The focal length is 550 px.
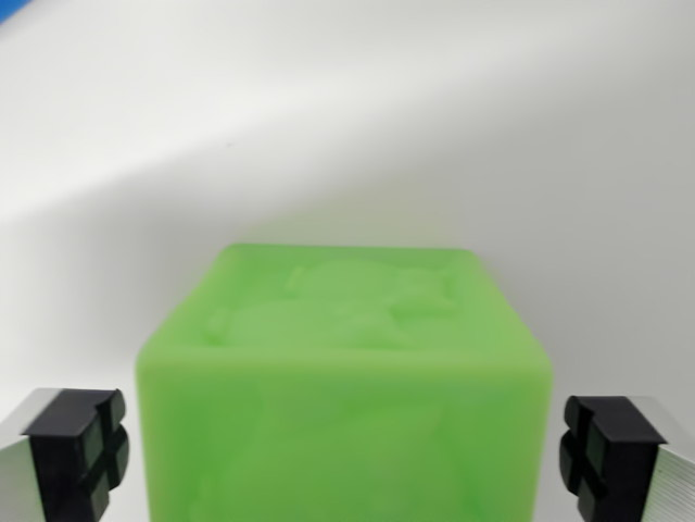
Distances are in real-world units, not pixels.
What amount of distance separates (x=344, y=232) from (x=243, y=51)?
4.2 centimetres

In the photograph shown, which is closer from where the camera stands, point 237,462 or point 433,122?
point 237,462

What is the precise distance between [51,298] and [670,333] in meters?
0.141

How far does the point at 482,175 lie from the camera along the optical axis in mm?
116

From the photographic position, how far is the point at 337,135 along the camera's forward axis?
114 millimetres

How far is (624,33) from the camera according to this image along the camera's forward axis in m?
0.108

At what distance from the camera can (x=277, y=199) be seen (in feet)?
0.387

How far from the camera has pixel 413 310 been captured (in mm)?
91

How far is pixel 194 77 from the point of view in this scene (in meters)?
0.111

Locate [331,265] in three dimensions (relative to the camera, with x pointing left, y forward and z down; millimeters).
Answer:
(5, 110, 1)

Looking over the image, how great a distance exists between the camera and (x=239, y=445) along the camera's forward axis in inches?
3.02

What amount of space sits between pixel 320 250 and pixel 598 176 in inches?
2.39

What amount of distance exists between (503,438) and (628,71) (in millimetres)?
79

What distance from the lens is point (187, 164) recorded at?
11.6 cm

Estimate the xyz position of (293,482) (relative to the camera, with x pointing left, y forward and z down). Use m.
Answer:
(0.009, 0.078, 0.031)

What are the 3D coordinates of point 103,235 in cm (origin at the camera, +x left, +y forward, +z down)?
(5.5, 12.0, -0.6)

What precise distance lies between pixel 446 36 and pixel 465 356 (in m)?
0.066

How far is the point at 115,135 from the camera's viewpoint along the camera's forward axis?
0.375ft

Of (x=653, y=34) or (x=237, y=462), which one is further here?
(x=653, y=34)

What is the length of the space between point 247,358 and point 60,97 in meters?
0.075
